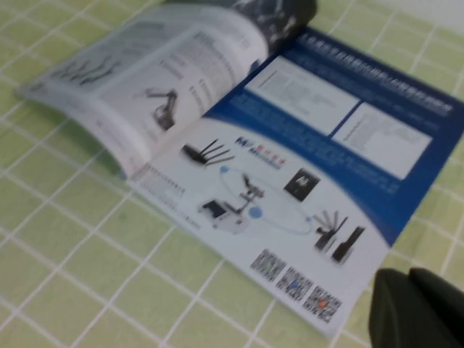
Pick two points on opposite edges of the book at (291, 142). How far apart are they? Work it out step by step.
Physical size ≈ 35.3 cm
Opposite edges: (128, 23), (404, 226)
Apparent size = √((404 − 128)² + (226 − 23)²) = 343 px
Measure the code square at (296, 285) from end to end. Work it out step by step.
Physical size ≈ 2.0 cm
Opposite edges: (283, 276), (306, 293)
Apparent size = √((306 − 283)² + (293 − 276)²) = 29 px
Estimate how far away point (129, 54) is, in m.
0.421
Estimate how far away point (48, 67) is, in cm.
44.0
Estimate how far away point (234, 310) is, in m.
0.318
